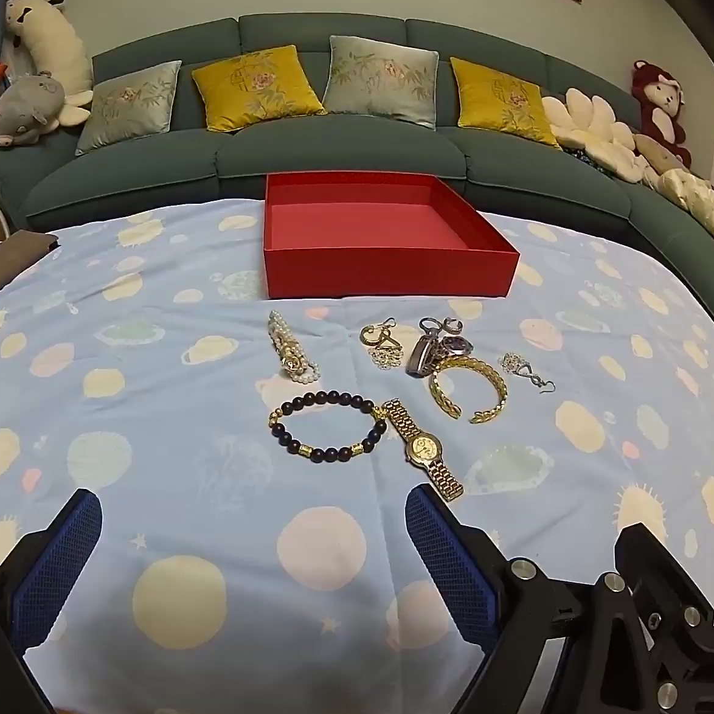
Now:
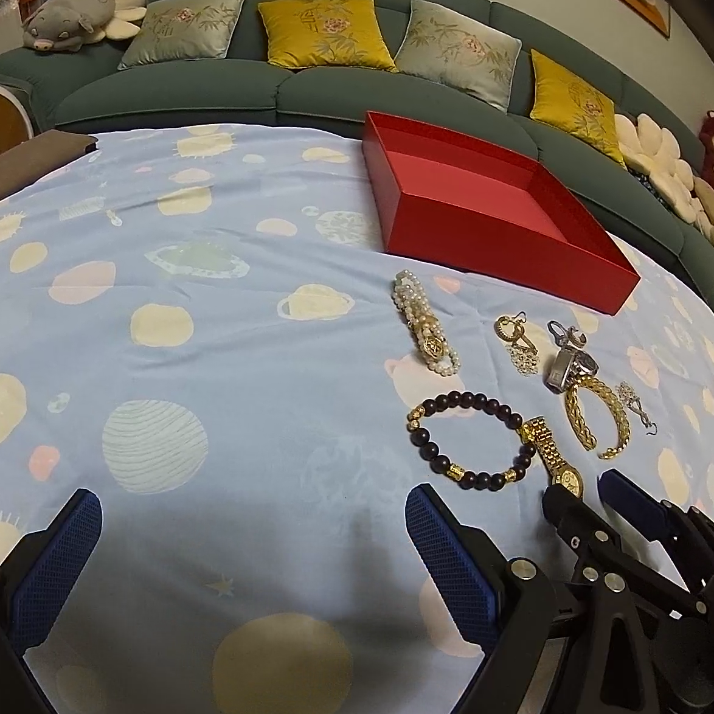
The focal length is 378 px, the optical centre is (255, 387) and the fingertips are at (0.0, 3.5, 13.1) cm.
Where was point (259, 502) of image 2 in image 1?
[163, 488]
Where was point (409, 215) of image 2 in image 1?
[280, 266]
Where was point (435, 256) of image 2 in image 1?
[313, 291]
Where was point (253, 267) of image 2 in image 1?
[168, 331]
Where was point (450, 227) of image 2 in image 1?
[322, 266]
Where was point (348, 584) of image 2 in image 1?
[223, 536]
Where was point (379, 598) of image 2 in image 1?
[246, 544]
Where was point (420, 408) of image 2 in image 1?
[278, 410]
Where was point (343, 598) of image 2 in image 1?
[219, 545]
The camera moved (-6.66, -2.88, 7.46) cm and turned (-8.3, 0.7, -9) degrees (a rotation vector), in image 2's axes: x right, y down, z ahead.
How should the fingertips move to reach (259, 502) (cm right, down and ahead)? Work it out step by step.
Same point in image 1: (163, 488)
Lens distortion: too large to triangulate
Depth by eye ≈ 14.9 cm
Right of the camera ≈ 0.2 cm
Down from the camera ≈ 4.7 cm
From the fingertips = (right, down, depth) - fingertips = (0.2, 4.7, 14.9) - (0.0, 3.5, 13.1) = (0.2, 1.2, 1.8) cm
Is that point where the fingertips would close? maybe
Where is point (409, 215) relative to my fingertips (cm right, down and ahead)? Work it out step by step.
Same point in image 1: (280, 266)
Lens distortion: too large to triangulate
Depth by eye ≈ 20.9 cm
Right of the camera ≈ 9.8 cm
Down from the camera ≈ -11.0 cm
From the fingertips = (right, down, depth) - fingertips = (9.8, -11.0, 20.9) - (0.0, 3.5, 13.1) = (9.8, -14.5, 7.8) cm
Is that point where the fingertips would close? no
